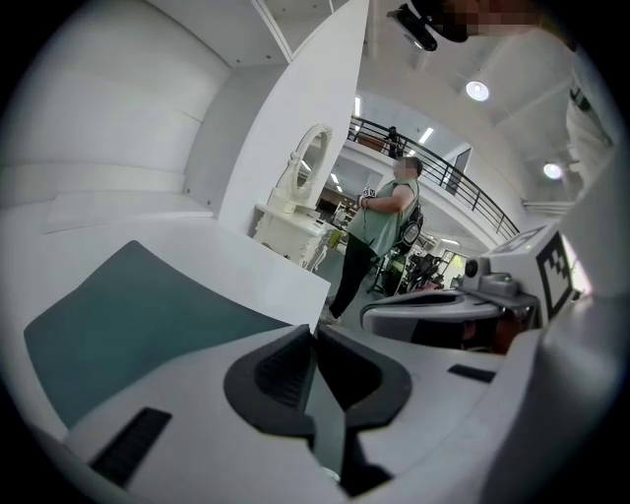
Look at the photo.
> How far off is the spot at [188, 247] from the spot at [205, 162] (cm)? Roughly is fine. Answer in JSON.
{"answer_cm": 32}
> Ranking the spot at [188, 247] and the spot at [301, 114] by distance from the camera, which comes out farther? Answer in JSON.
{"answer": "spot at [301, 114]"}
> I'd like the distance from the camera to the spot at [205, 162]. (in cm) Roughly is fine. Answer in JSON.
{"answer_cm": 36}
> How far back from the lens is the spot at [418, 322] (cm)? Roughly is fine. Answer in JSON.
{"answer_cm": 8}
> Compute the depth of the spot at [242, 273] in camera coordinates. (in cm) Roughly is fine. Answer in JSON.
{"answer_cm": 24}
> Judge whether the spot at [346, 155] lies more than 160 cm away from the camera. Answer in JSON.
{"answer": true}
